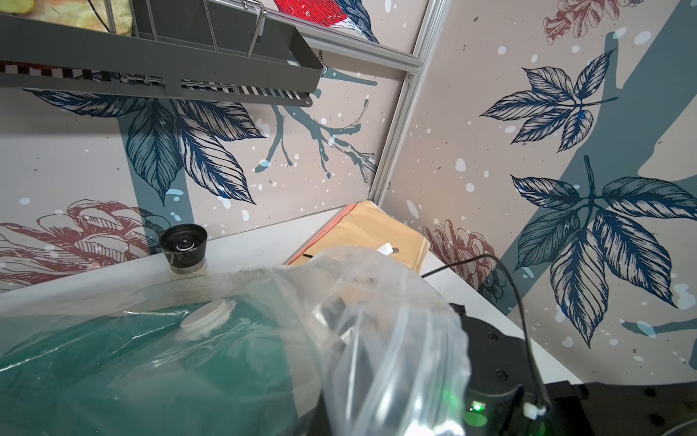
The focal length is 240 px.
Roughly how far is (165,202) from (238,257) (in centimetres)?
17.8

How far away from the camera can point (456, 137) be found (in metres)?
0.660

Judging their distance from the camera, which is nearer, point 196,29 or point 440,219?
point 196,29

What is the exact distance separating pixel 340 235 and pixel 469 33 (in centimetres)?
56.2

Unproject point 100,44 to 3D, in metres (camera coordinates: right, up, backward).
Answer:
(-0.224, 0.143, -0.221)

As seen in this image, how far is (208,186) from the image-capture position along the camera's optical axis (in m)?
0.538

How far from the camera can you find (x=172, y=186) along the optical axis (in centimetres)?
49.2

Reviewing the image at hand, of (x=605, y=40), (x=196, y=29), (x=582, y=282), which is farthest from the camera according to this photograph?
(x=582, y=282)

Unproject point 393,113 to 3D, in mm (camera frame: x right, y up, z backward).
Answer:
(151, 301, -792)

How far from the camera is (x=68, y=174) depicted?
1.274ft

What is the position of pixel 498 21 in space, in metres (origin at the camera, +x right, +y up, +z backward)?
(0.335, 0.396, -0.538)

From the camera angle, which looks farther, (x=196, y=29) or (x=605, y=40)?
(x=605, y=40)

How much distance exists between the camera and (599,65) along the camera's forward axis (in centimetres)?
43.9

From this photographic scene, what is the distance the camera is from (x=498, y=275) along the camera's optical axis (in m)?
0.645

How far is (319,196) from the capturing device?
0.768 metres

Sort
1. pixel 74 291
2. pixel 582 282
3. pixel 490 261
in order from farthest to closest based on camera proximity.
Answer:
pixel 490 261, pixel 582 282, pixel 74 291

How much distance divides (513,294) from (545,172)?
29.5 cm

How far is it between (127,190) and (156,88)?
0.270m

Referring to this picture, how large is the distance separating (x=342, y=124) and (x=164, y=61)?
483 mm

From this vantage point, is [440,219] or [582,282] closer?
[582,282]

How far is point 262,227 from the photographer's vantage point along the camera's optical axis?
625 mm

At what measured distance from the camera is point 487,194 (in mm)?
626

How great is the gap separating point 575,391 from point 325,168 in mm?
662
